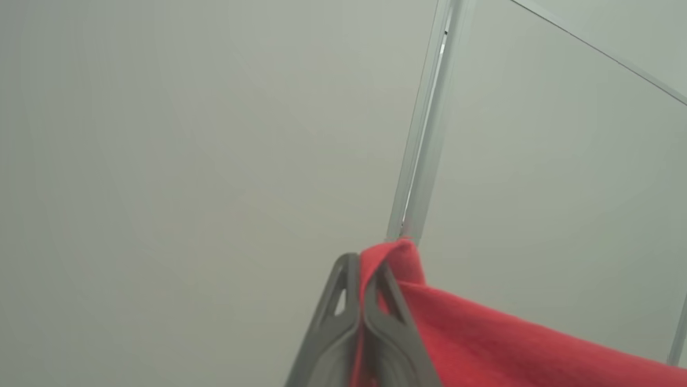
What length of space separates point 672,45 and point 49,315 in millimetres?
1431

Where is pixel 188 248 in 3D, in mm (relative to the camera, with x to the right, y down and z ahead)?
(-233, 84, 585)

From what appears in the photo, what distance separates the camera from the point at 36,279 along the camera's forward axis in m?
0.51

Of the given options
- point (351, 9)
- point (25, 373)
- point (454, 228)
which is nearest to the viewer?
point (25, 373)

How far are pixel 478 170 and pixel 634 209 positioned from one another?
0.53 m

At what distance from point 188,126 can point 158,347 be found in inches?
13.05

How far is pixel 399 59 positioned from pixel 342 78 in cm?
12.3

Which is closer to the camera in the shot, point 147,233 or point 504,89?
point 147,233

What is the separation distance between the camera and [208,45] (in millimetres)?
596

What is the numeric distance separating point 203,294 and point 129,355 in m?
0.13

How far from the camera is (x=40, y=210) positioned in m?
0.51

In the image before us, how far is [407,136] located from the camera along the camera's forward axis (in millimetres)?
738

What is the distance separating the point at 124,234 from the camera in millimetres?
550

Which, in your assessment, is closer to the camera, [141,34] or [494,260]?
[141,34]

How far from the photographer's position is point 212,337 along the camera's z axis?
595 mm

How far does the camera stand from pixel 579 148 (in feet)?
2.88

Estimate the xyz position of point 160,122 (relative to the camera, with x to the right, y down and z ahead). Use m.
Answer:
(-0.259, -0.099, 0.572)

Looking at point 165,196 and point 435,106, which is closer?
point 165,196

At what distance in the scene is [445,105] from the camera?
74.2cm

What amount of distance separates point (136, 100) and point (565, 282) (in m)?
0.95

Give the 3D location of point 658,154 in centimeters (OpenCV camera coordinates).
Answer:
(85.4, -11.0, 98.6)

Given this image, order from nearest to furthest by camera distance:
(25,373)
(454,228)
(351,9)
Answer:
(25,373), (351,9), (454,228)

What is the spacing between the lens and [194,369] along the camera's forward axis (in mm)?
583
